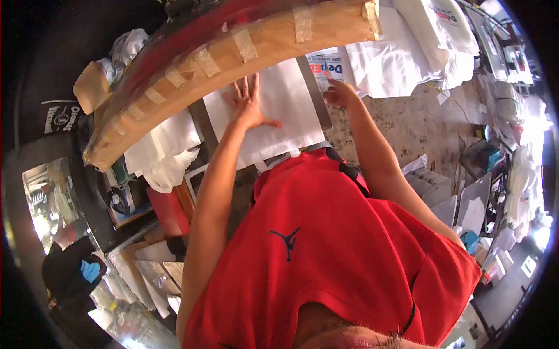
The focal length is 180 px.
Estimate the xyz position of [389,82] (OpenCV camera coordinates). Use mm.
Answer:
(408, -329, 524)

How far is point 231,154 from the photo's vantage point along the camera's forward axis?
1.306 ft

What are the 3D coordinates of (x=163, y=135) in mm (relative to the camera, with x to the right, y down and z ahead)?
(-394, -119, 506)

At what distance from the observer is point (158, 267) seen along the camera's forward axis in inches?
33.85

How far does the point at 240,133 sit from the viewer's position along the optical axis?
0.42 metres

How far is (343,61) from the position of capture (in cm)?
53.3

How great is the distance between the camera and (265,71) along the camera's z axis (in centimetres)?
46.0

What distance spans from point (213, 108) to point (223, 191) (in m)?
0.28

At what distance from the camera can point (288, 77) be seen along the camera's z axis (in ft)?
1.50

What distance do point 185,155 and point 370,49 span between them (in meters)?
0.84

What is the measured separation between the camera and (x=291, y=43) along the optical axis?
109 mm

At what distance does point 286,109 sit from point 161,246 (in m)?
1.54

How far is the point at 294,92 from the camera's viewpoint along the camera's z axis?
469mm

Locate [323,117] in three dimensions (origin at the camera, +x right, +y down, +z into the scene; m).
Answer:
(0.121, -0.148, 0.481)

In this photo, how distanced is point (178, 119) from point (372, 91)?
717 millimetres

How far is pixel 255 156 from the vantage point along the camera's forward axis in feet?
1.76
